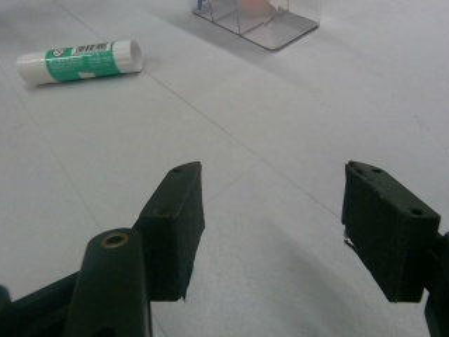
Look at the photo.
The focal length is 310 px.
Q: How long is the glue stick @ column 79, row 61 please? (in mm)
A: Maybe 100mm.
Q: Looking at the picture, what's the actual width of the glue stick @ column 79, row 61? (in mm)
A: Probably around 25mm.
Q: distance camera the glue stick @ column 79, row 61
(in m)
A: 0.24m or so.
